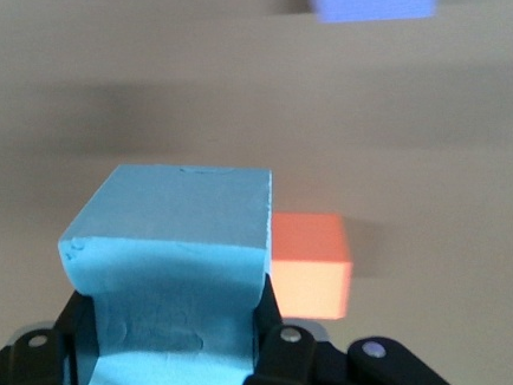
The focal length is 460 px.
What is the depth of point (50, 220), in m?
0.433
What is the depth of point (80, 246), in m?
0.133
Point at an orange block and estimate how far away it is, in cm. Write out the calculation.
Pixel: (312, 266)
Endpoints: (310, 318), (312, 214)
Size in the image = sqrt((312 - 310)^2 + (318 - 214)^2) = 104 px
Real size: about 8.4 cm
Depth = focal length * real size / size in the image = 460 * 8.4 / 104 = 37.2 cm
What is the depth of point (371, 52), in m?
0.323
